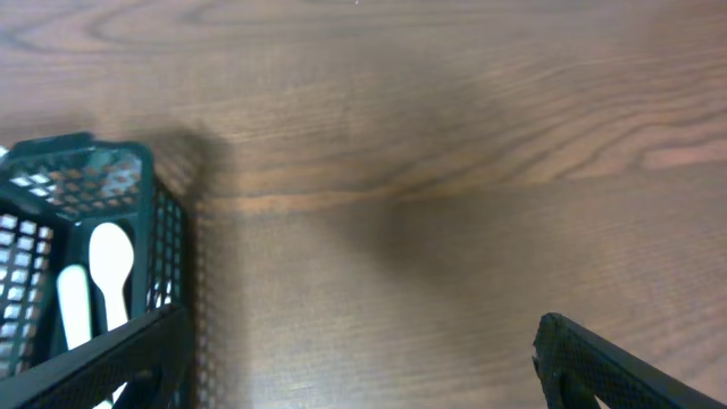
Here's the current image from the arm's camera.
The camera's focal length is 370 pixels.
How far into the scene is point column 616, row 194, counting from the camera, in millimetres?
That's 313 millimetres.
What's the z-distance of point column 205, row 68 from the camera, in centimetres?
I'd estimate 37.5 centimetres.
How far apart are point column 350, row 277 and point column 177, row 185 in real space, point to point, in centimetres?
About 17.6 centimetres, straight-line.
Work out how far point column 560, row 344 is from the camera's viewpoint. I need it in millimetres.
Maybe 84 millimetres.
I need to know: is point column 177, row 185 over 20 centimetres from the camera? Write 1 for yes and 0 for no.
1
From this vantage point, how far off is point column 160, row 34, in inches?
It's about 15.5 inches away.
